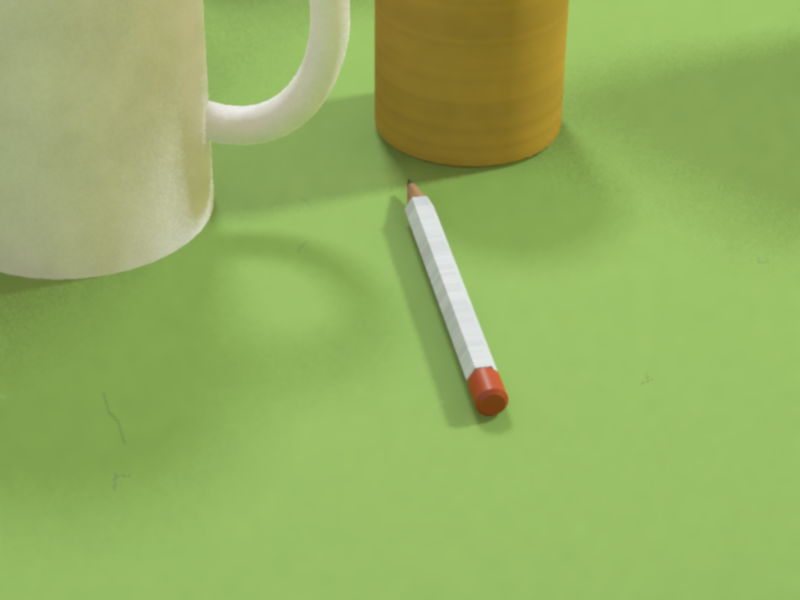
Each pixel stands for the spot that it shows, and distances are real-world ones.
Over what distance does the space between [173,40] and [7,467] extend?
0.368ft

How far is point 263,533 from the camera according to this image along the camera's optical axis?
39.5cm

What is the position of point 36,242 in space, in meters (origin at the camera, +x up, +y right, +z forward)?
(0.014, -0.090, 0.468)

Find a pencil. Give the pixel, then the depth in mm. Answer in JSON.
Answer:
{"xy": [455, 305], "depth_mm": 453}

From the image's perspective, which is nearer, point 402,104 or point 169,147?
point 169,147

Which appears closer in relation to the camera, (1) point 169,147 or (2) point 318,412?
(2) point 318,412

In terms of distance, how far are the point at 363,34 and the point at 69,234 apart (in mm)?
156

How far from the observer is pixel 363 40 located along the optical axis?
1.922 ft

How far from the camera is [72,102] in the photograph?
447 mm

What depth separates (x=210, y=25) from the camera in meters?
0.59

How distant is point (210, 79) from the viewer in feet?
1.85

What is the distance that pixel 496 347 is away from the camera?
451 millimetres

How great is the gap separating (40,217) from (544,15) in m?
0.14

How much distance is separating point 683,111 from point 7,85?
0.667 feet

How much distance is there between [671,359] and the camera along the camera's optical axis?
448mm

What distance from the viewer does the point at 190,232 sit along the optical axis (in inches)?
19.23

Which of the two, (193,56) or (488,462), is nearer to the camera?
(488,462)

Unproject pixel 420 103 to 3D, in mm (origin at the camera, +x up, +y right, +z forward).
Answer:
(53, 6, 513)
